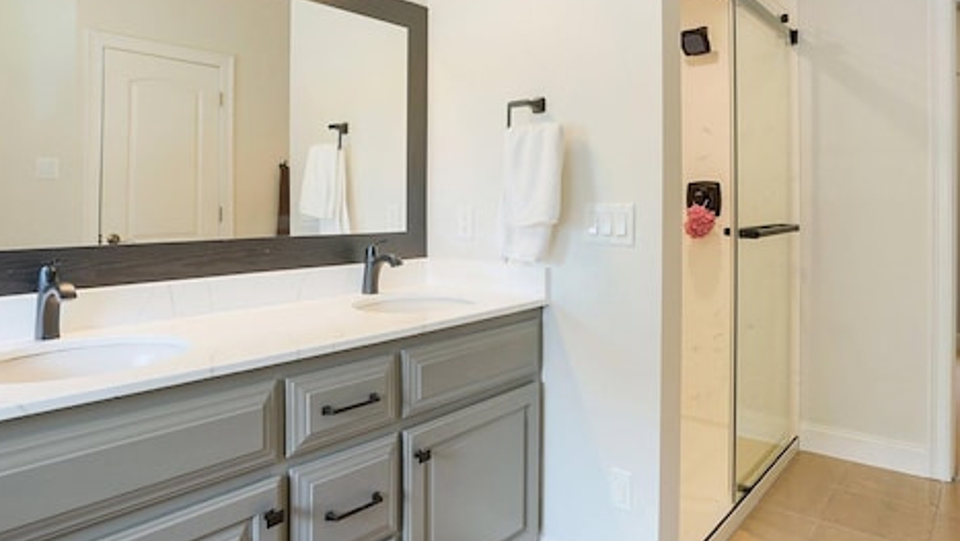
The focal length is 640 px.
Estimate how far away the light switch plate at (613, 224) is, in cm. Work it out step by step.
Opposite edges: (586, 224), (634, 224)
Physical size ≈ 13.9 cm
Size in pixels = 634 - 586 = 48 px
Depth = focal length · physical size / size in pixels = 640 · 13.9 / 48 = 185.3 cm
